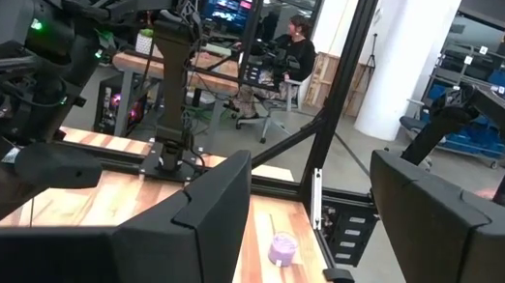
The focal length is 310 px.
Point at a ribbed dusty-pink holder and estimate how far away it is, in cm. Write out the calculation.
Position in the image: (283, 247)
Opposite edges: (270, 246), (294, 253)
Size in pixels = √((294 - 270)² + (253 - 246)²) = 25 px
Real size ≈ 5.1 cm
Distance = focal length · real size / size in pixels = 310 · 5.1 / 25 = 63.2 cm
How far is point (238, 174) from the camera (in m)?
0.09
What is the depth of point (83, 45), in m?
0.33
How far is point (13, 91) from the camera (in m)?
0.28
